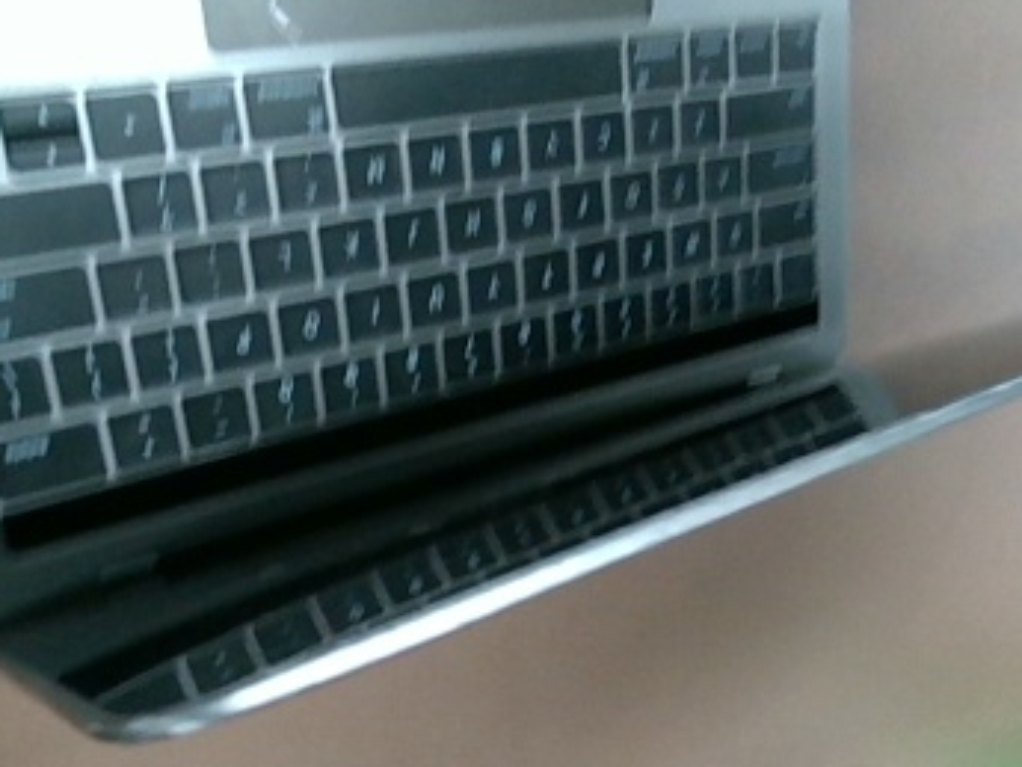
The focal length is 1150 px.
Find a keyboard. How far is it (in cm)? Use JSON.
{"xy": [205, 270], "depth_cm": 28.8}
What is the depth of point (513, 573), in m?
0.292
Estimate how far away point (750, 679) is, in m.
0.451
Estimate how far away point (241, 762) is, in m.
0.333
